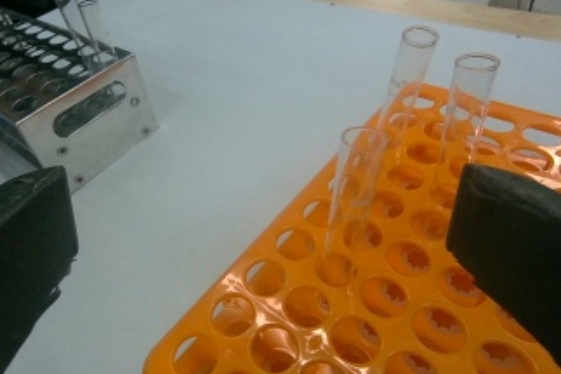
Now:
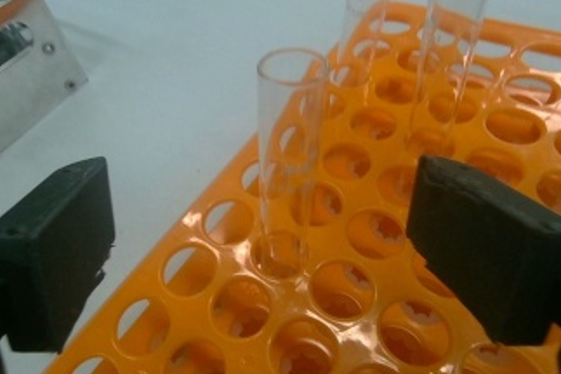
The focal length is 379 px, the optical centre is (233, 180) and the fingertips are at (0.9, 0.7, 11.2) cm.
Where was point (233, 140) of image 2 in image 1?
[287, 184]
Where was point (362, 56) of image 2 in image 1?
[397, 125]
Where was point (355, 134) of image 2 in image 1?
[391, 184]
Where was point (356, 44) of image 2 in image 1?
[392, 115]
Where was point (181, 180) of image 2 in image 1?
[241, 214]
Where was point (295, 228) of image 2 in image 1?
[347, 251]
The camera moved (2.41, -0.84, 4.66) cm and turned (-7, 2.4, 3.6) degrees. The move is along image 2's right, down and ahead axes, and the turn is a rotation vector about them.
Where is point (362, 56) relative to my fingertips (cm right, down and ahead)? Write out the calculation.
In image 1: (397, 125)
Lens distortion: small, but the shift is too small to rely on once the turn is undone
Depth by eye ≈ 15.8 cm
Right of the camera = (x - centre x) × depth / focal length = (362 - 233) × 15.8 / 379 = 5.4 cm
Down from the camera = (y - centre y) × depth / focal length = (56 - 180) × 15.8 / 379 = -5.2 cm
Offset = (right, down, depth) - fingertips = (5.4, -5.2, 15.8) - (0.9, 0.7, 11.2) = (4.5, -5.9, 4.6) cm
Between the fingers? no
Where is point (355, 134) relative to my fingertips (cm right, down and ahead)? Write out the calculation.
In image 1: (391, 184)
Lens distortion: small
Corrected for the turn = (391, 184) rotated by (7, -2.4, -3.6) degrees = (372, 128)
Disparity in x = 372 - 355 = 17 px
Pixels from centre = 372 - 233 = 139 px
Depth = (focal length × move right - pixels from centre × move ahead) / disparity = (379 × 2.41 - 139 × 4.66) / 17 = (913.39 - 647.74) / 17 = 265.65 / 17 = 15.6 cm
Right of the camera = (x - centre x) × depth / focal length = (355 - 233) × 15.6 / 379 = 5.0 cm
Down from the camera = (y - centre y) × depth / focal length = (134 - 180) × 15.6 / 379 = -1.9 cm
Offset = (right, down, depth) - fingertips = (5.0, -1.9, 15.6) - (0.9, 0.7, 11.2) = (4.1, -2.6, 4.4) cm
Between the fingers? no
